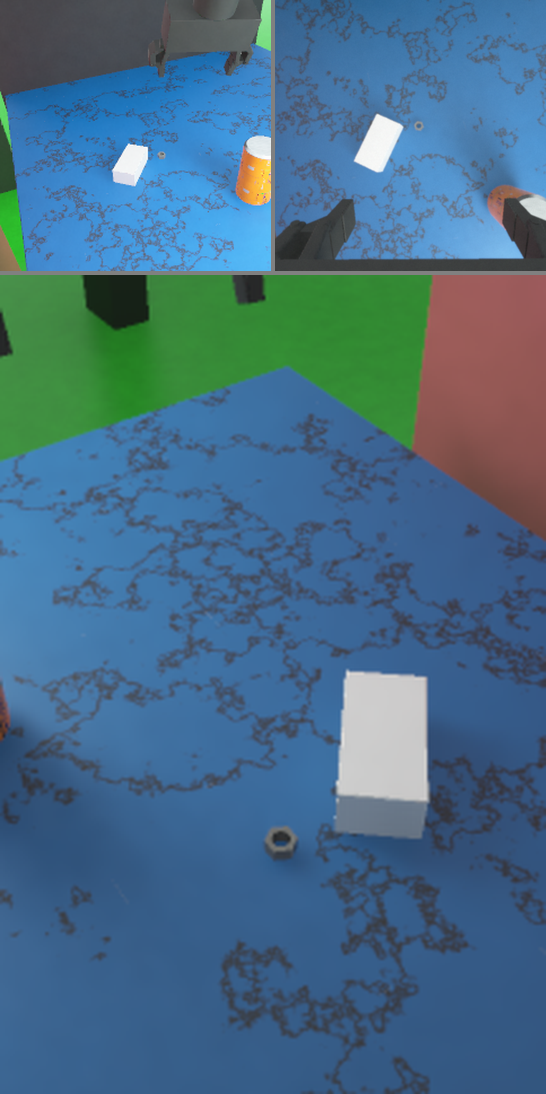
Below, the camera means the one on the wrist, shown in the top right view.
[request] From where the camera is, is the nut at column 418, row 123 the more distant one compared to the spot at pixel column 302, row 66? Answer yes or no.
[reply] no
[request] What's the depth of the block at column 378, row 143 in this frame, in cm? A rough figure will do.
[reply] The camera is 39 centimetres from the block at column 378, row 143.
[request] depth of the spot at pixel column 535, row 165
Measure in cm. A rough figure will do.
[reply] That's 37 centimetres.
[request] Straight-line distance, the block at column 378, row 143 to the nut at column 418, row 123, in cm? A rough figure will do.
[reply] 8 centimetres or so.
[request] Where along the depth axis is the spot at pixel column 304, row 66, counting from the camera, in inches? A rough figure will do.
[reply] 18 inches.
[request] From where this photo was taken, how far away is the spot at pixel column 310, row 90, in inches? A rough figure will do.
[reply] 18 inches, roughly.
